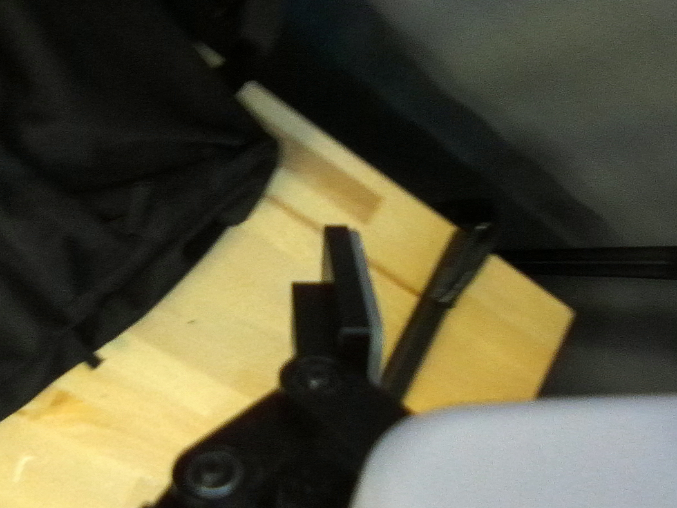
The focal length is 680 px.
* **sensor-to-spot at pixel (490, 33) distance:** 587 mm
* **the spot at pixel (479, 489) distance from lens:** 72 mm
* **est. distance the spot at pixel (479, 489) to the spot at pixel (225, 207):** 398 mm
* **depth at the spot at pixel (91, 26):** 396 mm
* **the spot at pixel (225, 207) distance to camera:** 455 mm
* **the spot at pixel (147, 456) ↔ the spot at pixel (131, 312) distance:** 118 mm
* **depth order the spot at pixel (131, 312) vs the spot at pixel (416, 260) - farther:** the spot at pixel (416, 260)
